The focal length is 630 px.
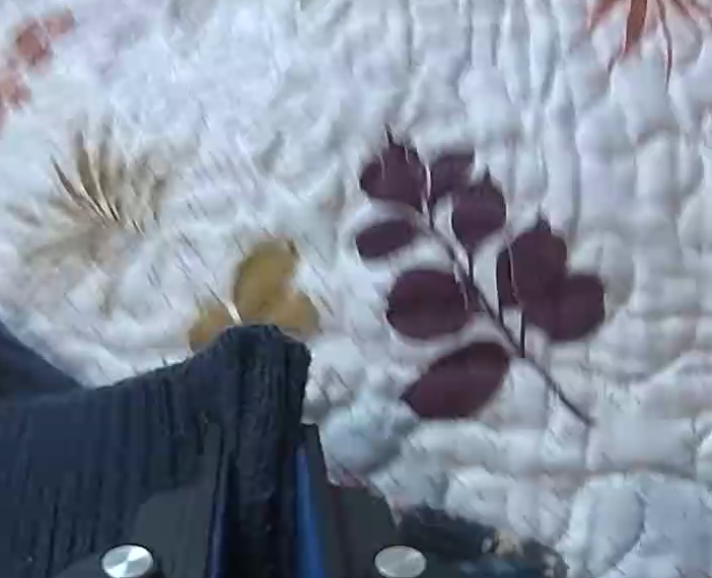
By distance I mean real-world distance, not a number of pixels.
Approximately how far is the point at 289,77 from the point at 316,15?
0.105 ft

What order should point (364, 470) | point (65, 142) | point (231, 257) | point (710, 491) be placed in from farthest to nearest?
1. point (65, 142)
2. point (231, 257)
3. point (364, 470)
4. point (710, 491)

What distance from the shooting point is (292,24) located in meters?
0.226

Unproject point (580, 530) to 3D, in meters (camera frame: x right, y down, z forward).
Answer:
(0.054, 0.055, 0.131)

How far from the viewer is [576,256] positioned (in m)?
0.158

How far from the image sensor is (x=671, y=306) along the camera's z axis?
14.5 centimetres

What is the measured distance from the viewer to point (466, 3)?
0.203m

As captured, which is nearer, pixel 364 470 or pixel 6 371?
pixel 364 470

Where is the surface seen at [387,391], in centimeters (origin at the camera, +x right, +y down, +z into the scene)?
(0.8, 2.6, 15.9)

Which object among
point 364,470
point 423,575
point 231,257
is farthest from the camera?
point 231,257

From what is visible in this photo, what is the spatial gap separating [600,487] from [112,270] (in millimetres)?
169

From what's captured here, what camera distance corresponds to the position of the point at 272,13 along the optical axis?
0.235 meters

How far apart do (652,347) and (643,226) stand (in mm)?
33

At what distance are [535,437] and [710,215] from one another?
0.077 meters

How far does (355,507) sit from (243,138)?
0.151 m

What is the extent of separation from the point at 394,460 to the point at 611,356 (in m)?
0.060

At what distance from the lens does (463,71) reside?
0.628 feet

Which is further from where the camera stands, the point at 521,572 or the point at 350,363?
the point at 350,363

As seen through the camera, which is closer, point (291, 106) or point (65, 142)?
point (291, 106)

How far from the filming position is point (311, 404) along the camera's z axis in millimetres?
164

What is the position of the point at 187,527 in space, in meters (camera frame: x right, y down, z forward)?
(-0.024, 0.035, 0.084)

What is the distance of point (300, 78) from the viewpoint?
8.35 inches

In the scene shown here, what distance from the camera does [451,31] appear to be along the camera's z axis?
0.200 m
